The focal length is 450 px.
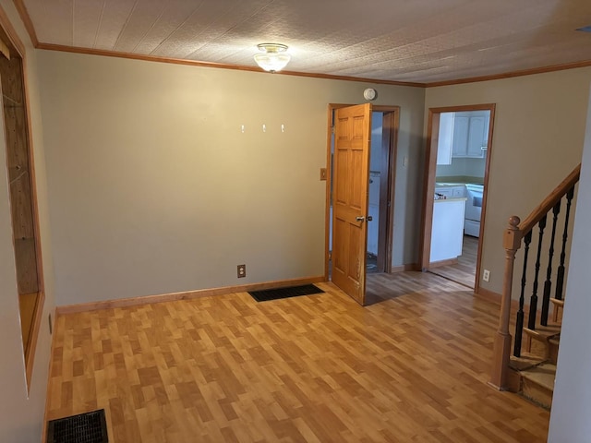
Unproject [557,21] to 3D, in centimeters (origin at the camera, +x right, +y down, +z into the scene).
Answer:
(143, -110, 246)

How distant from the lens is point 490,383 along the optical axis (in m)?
3.00

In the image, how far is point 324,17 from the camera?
97.6 inches

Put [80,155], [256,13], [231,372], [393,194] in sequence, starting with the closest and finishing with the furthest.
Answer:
1. [256,13]
2. [231,372]
3. [80,155]
4. [393,194]

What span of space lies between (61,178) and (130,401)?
208 cm

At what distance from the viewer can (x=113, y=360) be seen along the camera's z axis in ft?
10.7

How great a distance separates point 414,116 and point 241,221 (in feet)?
8.04

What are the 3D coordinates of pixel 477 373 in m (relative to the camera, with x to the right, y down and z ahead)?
(1.28, 1.07, 3.15)

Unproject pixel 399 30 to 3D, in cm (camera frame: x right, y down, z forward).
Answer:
(63, -115, 271)

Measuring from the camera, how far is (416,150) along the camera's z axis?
17.9ft

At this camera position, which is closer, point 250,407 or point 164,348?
point 250,407

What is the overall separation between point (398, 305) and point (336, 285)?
0.78 m

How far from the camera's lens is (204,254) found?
4.50m

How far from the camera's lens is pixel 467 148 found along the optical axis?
8.00 metres

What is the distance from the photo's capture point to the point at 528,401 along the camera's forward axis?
281 cm

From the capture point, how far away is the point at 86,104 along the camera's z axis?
383cm

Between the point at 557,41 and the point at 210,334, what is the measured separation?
3304mm

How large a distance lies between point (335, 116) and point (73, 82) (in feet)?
8.27

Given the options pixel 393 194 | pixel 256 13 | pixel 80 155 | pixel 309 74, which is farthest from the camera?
pixel 393 194

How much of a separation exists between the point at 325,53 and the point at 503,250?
2634 mm

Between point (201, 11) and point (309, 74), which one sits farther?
point (309, 74)

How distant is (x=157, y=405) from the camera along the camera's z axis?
8.91 feet
